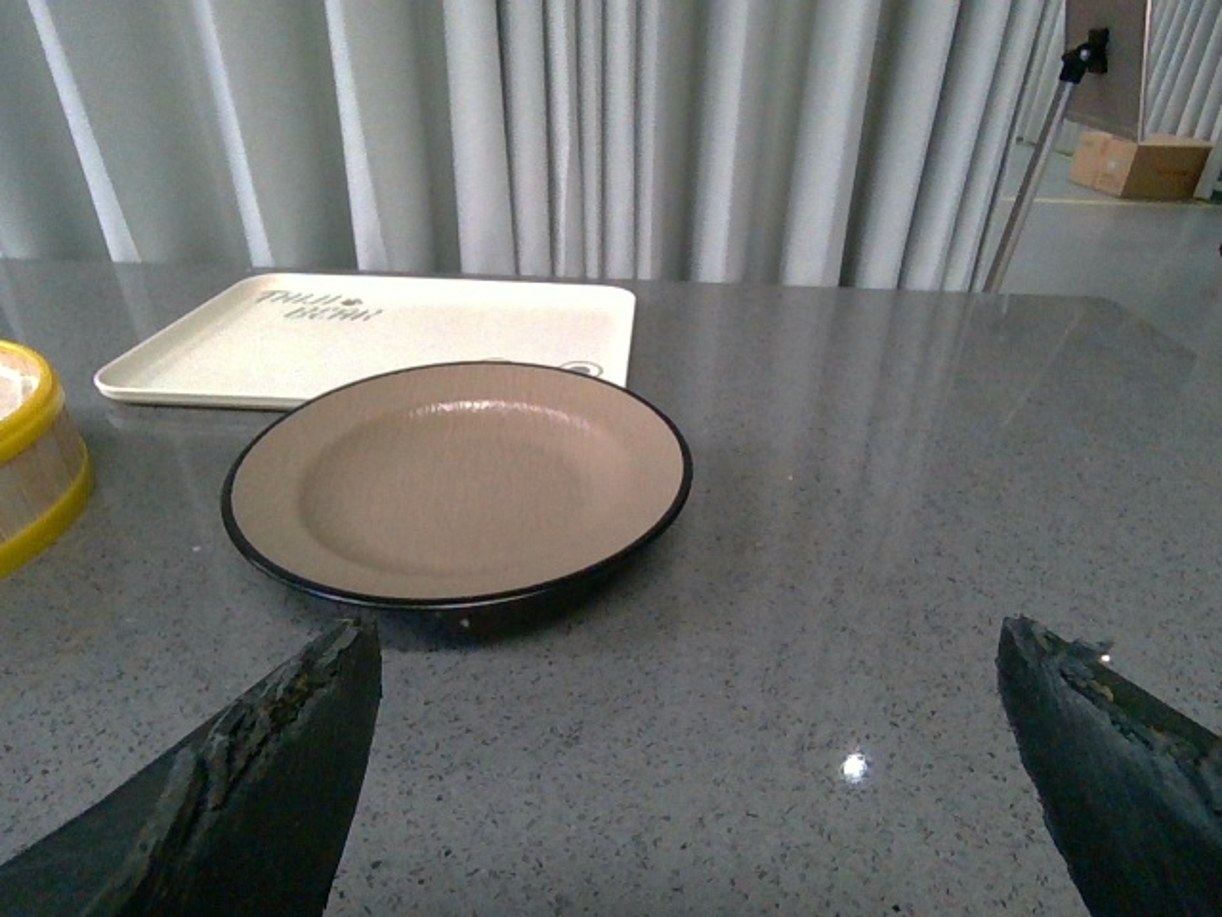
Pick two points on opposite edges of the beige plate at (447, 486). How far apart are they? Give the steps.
Actual size ≈ 21.0 cm
Opposite edges: (226, 486), (688, 486)
Size in pixels = 688 − 226 = 462 px
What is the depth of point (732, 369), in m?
0.593
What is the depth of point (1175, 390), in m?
0.578
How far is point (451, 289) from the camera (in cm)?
73.2
